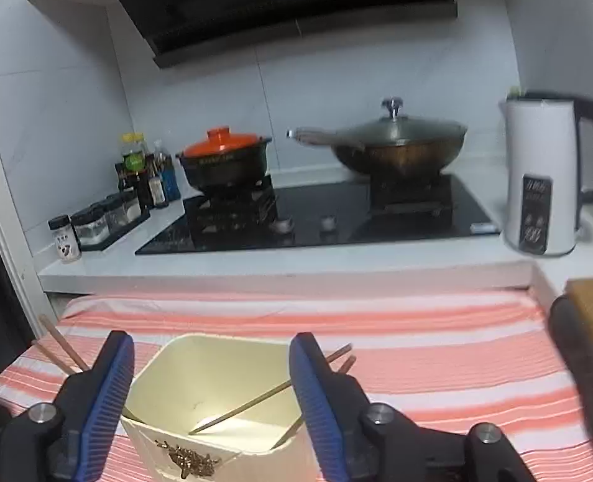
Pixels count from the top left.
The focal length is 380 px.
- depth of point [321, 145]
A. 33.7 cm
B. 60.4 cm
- B
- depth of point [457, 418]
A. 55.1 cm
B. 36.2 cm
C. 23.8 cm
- B
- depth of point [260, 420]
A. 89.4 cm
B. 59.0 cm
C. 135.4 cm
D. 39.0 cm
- D
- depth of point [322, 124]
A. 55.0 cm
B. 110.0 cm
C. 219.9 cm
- B
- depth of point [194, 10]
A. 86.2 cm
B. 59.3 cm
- A
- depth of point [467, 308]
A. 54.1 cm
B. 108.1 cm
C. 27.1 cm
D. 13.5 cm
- A
